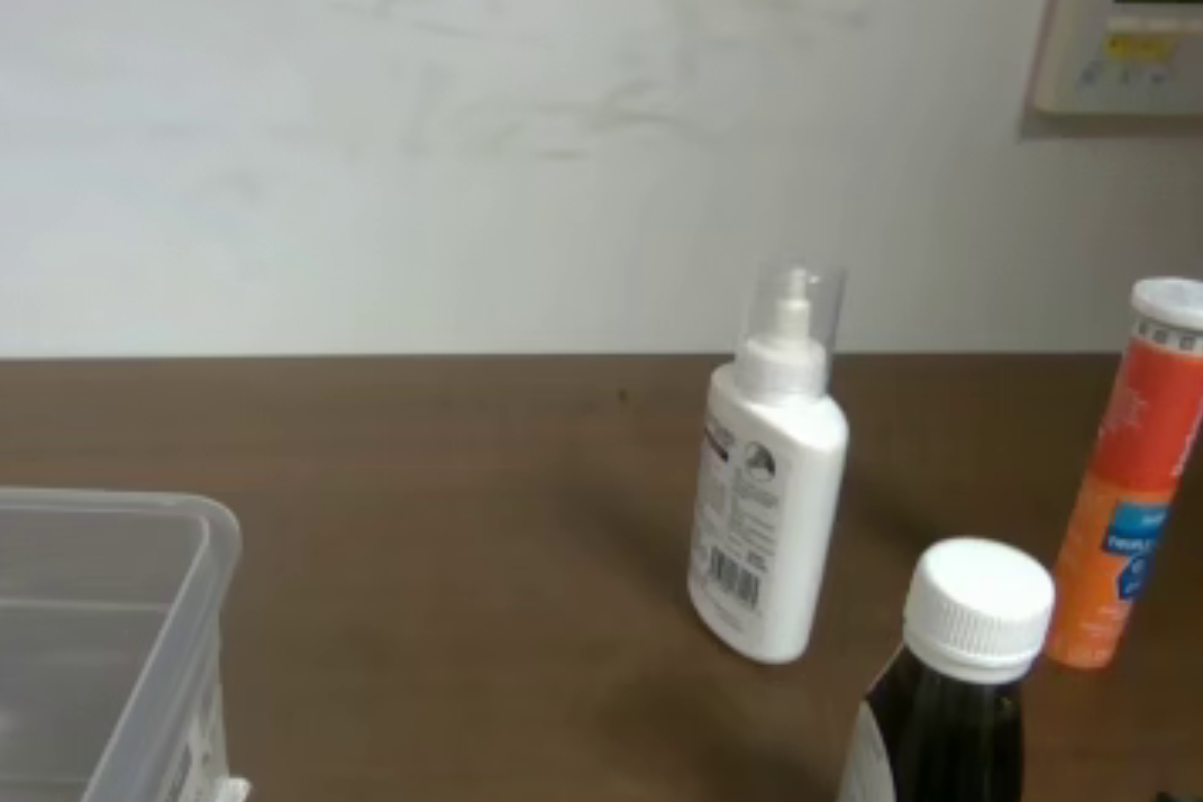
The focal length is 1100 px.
If a scanner read this picture from top to bottom, which of the white cap near column 978, row 608 or the orange tube would get scanned first?
A. the white cap
B. the orange tube
Answer:
B
Of right or left, which half of the picture lacks the white cap near column 978, row 608?
A. right
B. left
Answer:
B
If I flick the orange tube sideways toward whichever left-or-right border of the image is farthest, does it go left or right?
A. right
B. left
Answer:
B
If this photo were printed on thin paper, held up to a light and viewed from the back, on which side would the orange tube be: right or left?
A. left
B. right
Answer:
A
